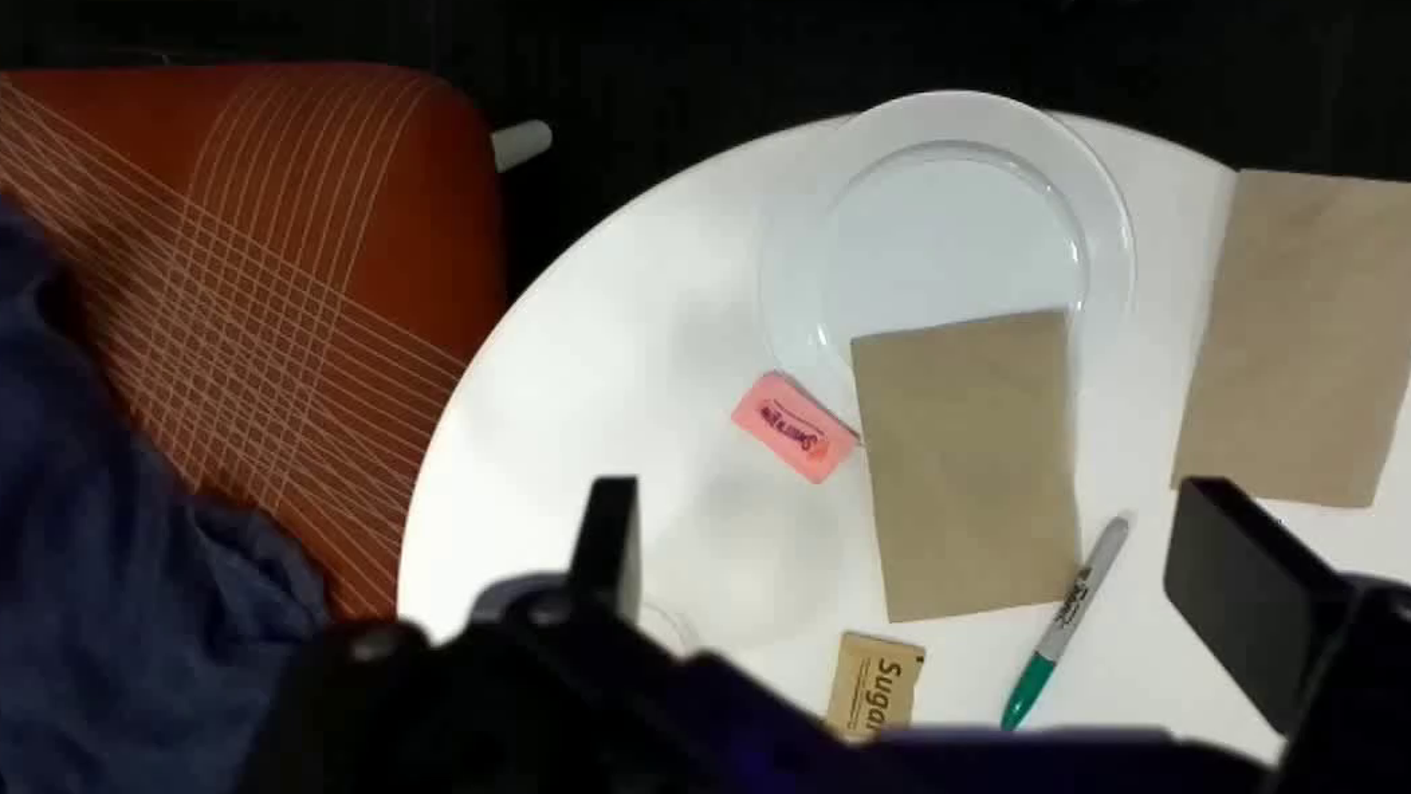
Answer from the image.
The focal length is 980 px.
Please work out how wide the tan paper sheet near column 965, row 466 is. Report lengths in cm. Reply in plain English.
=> The width of the tan paper sheet near column 965, row 466 is 10.4 centimeters.
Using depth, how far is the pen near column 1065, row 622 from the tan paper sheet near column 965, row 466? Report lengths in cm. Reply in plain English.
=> The vector from the pen near column 1065, row 622 to the tan paper sheet near column 965, row 466 has a length of 10.5 centimeters.
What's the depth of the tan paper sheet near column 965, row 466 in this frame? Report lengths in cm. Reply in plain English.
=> From the viewpoint of this photo, the tan paper sheet near column 965, row 466 is 51.6 centimeters away.
